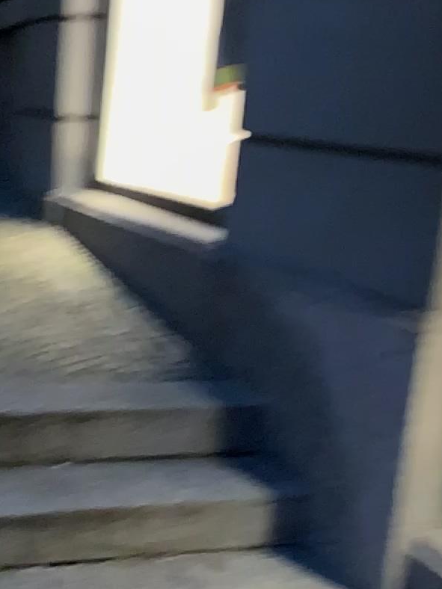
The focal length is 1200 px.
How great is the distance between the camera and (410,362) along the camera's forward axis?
2.75 m

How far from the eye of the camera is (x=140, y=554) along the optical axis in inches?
111

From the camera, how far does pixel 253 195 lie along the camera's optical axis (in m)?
2.91

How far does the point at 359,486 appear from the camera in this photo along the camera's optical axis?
9.25ft

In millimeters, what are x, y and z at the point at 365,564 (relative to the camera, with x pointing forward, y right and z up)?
(2750, 336, -625)

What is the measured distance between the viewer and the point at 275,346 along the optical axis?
2.79 meters

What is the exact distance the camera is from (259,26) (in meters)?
2.95

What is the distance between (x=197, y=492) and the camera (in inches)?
112

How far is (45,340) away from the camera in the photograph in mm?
3739

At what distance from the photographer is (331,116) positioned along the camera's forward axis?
283 centimetres
